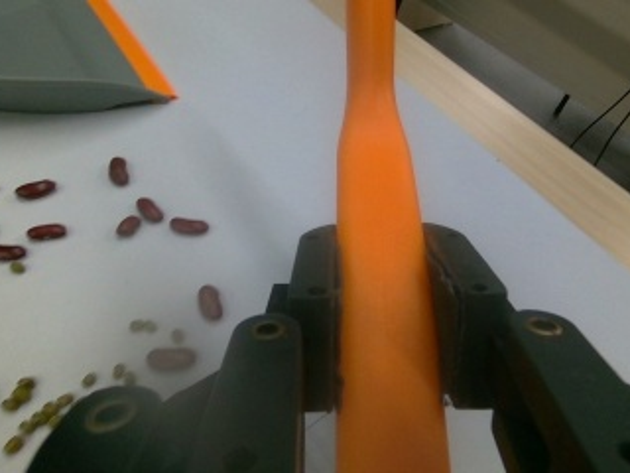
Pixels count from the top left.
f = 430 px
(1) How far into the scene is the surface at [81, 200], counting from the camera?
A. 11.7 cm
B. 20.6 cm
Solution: B
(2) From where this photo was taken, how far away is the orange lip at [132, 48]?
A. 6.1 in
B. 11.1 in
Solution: B
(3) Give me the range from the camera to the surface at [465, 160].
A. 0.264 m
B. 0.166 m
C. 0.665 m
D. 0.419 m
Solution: A
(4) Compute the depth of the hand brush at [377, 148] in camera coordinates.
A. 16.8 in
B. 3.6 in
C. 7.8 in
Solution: B
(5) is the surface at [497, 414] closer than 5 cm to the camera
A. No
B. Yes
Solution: A
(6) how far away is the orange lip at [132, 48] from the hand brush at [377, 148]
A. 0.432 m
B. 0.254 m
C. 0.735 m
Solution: B
